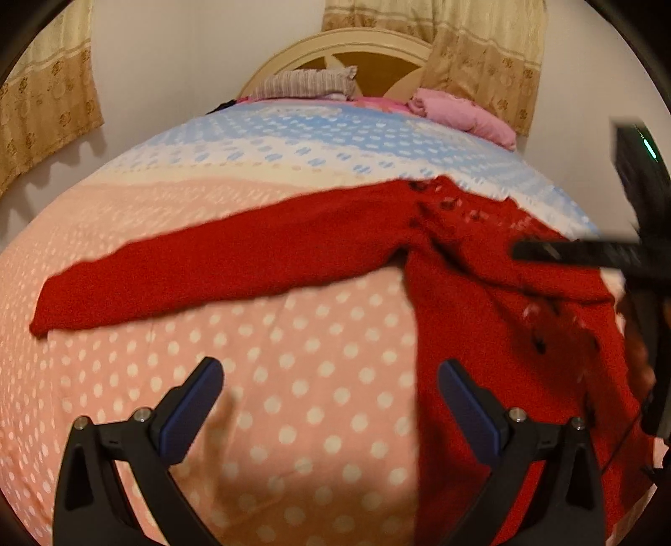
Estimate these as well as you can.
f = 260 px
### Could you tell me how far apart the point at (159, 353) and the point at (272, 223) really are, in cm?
16.0

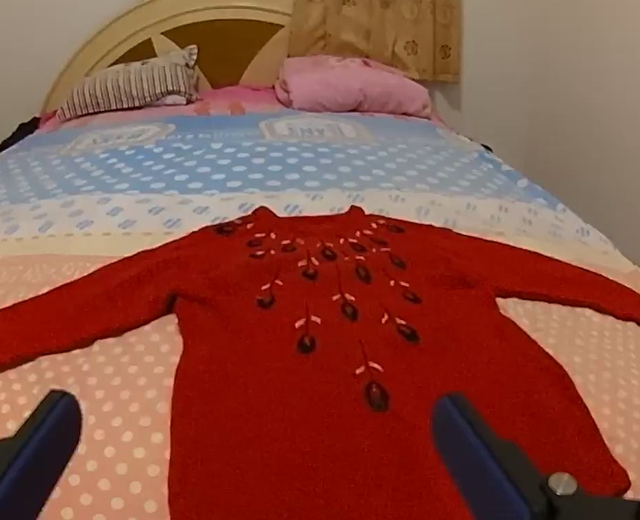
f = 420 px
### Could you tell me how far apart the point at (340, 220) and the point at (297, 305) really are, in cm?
23.3

